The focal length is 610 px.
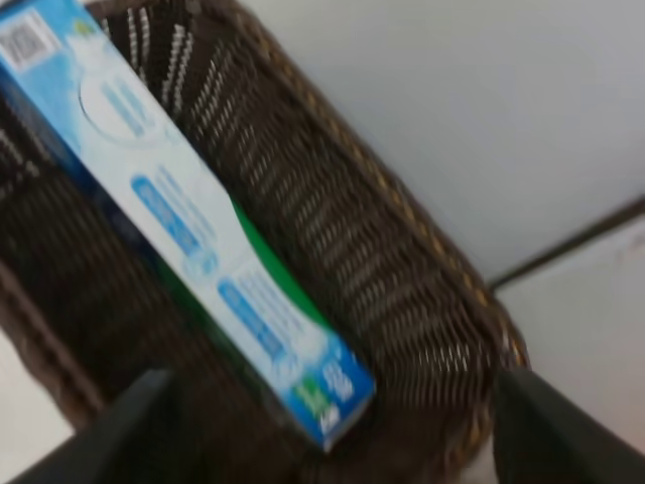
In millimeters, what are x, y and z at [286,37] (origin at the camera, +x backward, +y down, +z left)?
(-385, -132, 21)

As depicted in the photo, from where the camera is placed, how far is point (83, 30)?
0.812 ft

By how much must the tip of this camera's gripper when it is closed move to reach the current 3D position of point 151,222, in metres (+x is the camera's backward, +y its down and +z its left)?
(-0.137, -0.041, 0.076)

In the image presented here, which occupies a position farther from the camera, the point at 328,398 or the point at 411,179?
the point at 411,179

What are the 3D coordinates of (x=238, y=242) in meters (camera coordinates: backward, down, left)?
(-0.274, -0.002, 0.037)

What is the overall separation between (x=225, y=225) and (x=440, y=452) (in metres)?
0.14

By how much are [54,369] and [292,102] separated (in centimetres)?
17.7

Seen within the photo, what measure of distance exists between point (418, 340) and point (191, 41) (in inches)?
8.36

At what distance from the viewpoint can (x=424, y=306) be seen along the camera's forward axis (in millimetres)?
331

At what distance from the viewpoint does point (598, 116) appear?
292mm

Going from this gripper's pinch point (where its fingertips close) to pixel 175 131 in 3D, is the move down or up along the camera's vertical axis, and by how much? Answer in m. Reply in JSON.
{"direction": "up", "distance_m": 0.081}

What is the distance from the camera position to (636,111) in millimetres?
281

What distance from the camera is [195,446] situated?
0.33 metres

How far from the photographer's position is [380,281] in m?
0.34

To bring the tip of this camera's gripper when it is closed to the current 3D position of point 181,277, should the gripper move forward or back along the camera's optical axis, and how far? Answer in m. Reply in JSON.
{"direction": "forward", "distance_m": 0.142}

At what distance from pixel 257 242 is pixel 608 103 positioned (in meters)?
0.18

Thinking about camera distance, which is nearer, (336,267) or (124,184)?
(124,184)

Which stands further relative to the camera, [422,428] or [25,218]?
[25,218]

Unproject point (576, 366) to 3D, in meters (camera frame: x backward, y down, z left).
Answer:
(-0.342, 0.066, -0.143)

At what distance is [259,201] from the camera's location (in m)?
0.38

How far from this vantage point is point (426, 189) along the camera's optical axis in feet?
1.20

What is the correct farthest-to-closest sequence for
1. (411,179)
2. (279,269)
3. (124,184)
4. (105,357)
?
(411,179)
(105,357)
(279,269)
(124,184)

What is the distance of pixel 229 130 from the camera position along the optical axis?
368 millimetres

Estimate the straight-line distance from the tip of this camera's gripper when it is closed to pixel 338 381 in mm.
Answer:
178

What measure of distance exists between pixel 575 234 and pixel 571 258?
0.063 ft

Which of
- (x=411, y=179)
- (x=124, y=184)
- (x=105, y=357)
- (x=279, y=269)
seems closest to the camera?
(x=124, y=184)

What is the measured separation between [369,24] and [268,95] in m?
0.07
